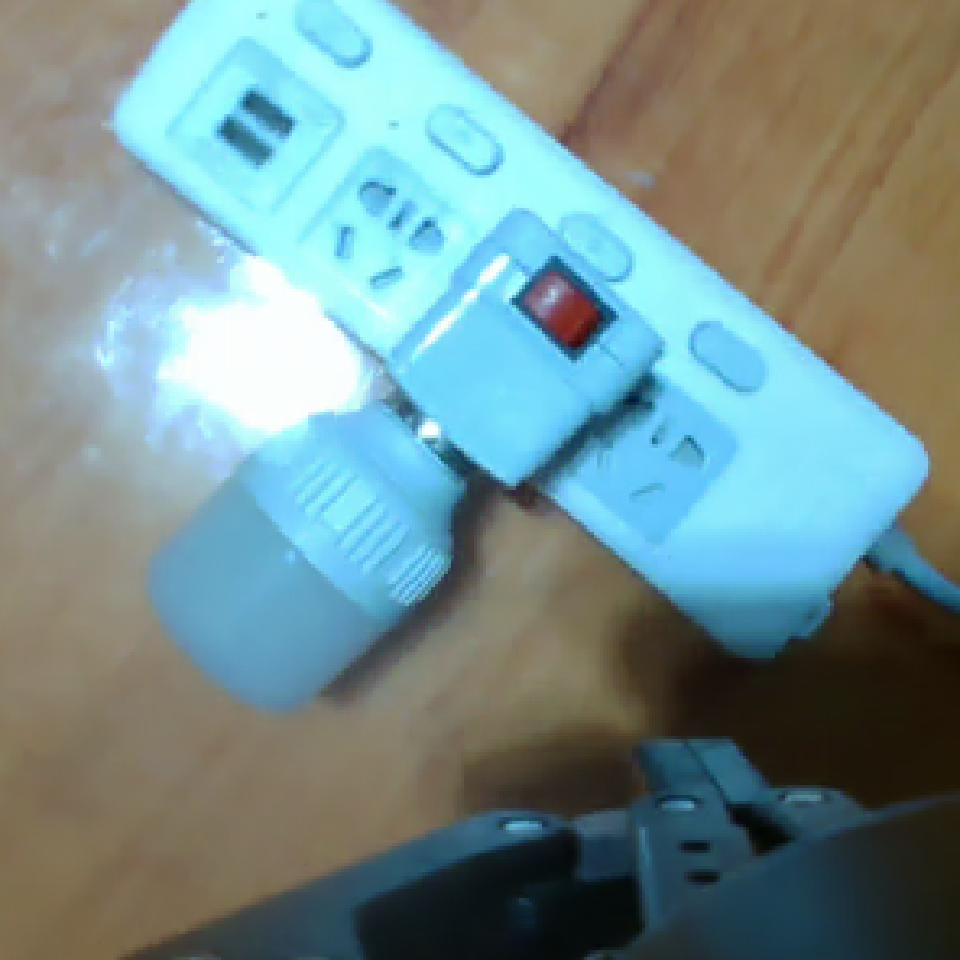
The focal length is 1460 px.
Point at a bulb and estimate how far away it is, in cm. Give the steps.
Pixel: (306, 556)
Edge pixels: (192, 660), (436, 436)
Apparent size = √((436 − 192)² + (660 − 436)²) = 331 px
True size ≈ 6.9 cm
Distance = focal length × true size / apparent size = 1460 × 6.9 / 331 = 30.4 cm
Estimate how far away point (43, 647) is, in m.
0.393
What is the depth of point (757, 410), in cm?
36.1
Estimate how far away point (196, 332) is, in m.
0.395
